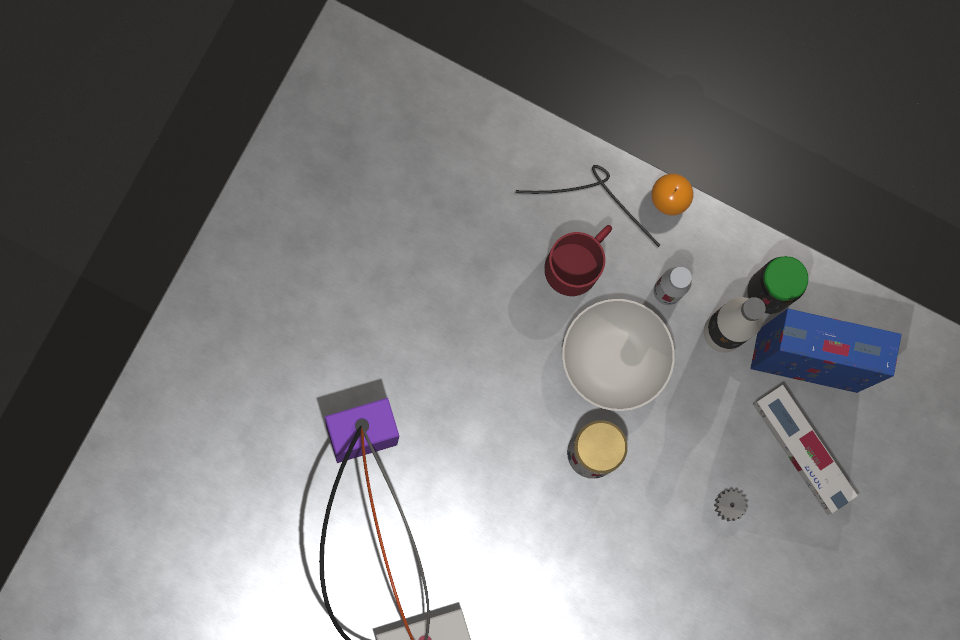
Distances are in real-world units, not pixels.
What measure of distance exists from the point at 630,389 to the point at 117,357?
114.0cm

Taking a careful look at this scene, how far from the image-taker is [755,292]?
9.689ft

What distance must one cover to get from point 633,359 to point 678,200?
0.781ft

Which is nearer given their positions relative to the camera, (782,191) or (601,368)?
(601,368)

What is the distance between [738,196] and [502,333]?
0.98 metres

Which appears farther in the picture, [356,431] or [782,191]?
[782,191]

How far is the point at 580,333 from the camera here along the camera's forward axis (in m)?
2.97

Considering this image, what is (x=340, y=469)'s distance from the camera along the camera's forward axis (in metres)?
2.69

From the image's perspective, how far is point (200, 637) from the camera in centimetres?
289.4

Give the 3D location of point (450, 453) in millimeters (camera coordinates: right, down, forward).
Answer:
(-42, 191, 2952)

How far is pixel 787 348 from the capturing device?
2789 millimetres

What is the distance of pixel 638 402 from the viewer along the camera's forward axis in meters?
2.94

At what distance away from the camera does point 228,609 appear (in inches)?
114.23

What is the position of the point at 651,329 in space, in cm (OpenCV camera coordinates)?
(24.7, 1.4, 297.2)

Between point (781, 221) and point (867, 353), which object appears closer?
point (867, 353)

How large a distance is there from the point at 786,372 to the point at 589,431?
1.028ft

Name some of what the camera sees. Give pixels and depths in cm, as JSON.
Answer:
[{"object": "box", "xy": [805, 450], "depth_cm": 294.9}, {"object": "bottle", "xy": [734, 323], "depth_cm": 283.3}]

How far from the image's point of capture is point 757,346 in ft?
9.76
